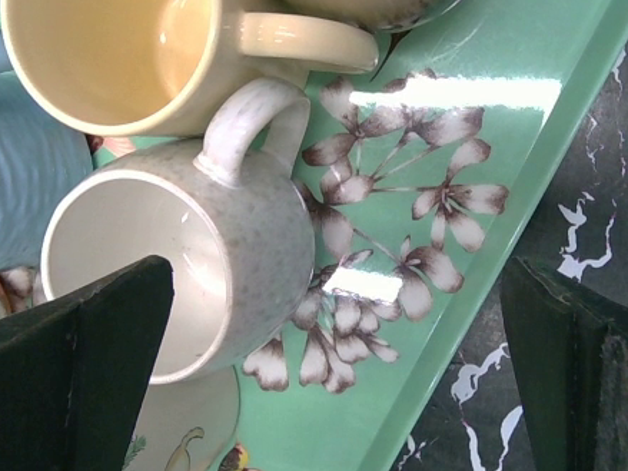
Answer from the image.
Should someone push the off-white speckled cup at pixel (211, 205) rightward, as the camera sees it, to bring it within the gripper's reach?
1. yes
2. no
1. yes
If air were blown at the tray at pixel (489, 86) from the photo's middle outward, which way would the tray at pixel (489, 86) be pushed, right or left?
1. right
2. left
1. right
From the camera's own point of view, is the off-white speckled cup toward its right or left?
1. right
2. left
2. left
Facing the lens head-on, would the tray at pixel (489, 86) be off to your right or left?
1. right
2. left
2. left
